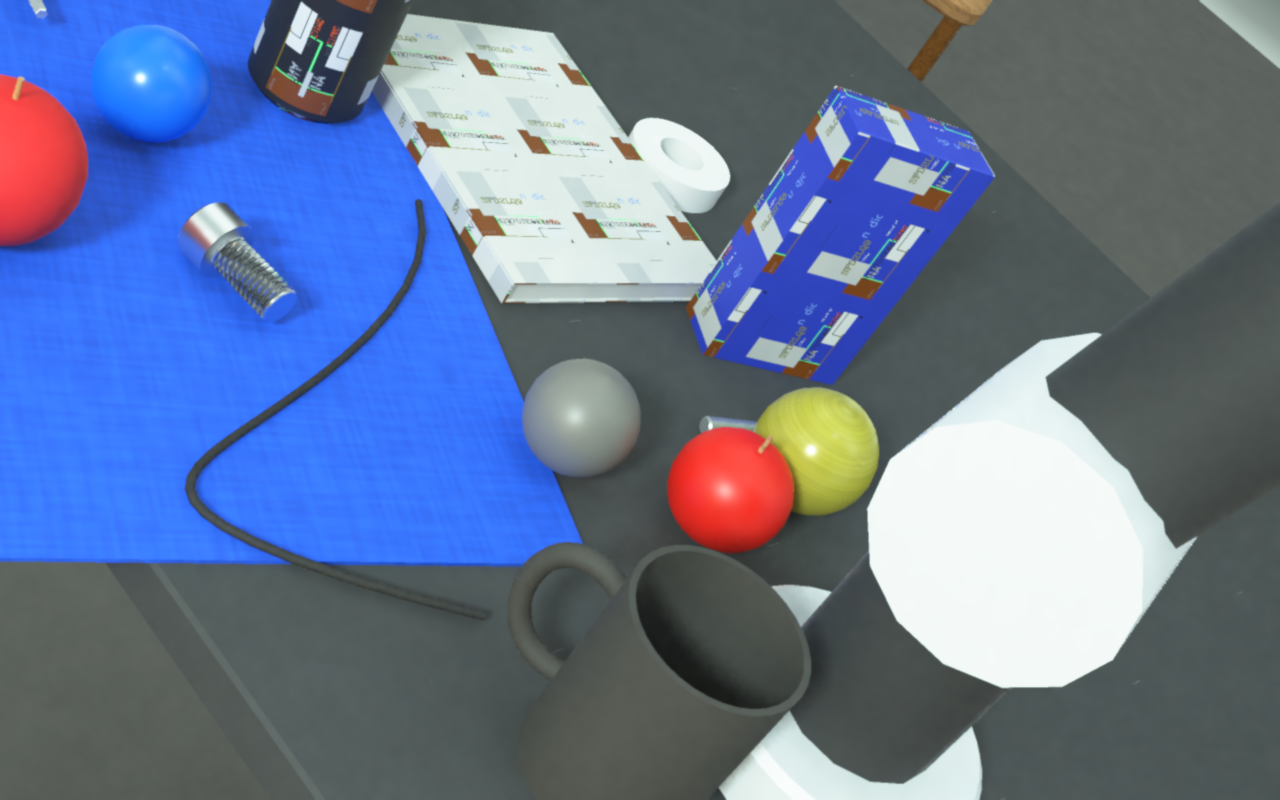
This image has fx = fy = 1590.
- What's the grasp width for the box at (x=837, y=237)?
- 100 millimetres
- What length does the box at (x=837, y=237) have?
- 171 millimetres
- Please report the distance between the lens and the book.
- 925 millimetres
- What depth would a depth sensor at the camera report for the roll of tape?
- 1040 millimetres
